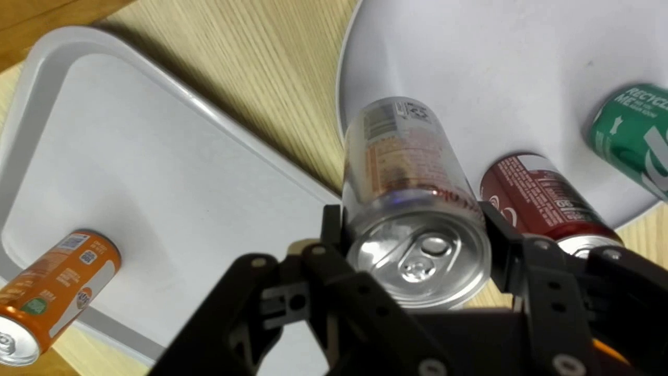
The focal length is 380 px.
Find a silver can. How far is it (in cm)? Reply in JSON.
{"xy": [409, 151], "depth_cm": 15.7}
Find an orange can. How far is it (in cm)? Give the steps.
Location: (62, 289)
Edges: (21, 271), (74, 319)
Apparent span = sqrt((74 - 21)**2 + (319 - 271)**2) = 72 px
Physical span ~ 5.4 cm
Depth = focal length * physical span / apparent span = 380 * 5.4 / 72 = 28.5 cm
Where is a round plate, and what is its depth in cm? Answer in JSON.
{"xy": [485, 57], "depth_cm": 26.0}
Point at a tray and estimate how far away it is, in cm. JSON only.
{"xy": [167, 146], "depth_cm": 31.4}
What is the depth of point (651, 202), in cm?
29.2
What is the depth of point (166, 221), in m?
0.349
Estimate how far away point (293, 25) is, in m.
0.264
